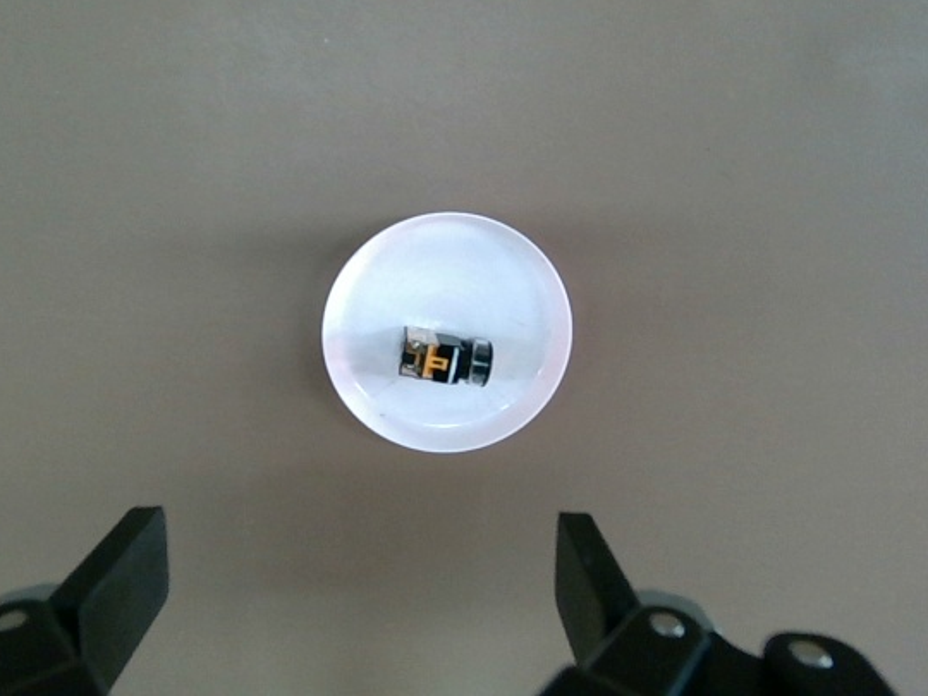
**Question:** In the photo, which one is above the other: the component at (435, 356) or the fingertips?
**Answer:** the component at (435, 356)

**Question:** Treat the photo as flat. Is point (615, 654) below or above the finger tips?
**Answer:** below

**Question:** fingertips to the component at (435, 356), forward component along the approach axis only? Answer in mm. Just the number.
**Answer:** 314

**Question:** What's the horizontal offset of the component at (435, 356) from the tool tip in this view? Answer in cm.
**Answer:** 3.1 right

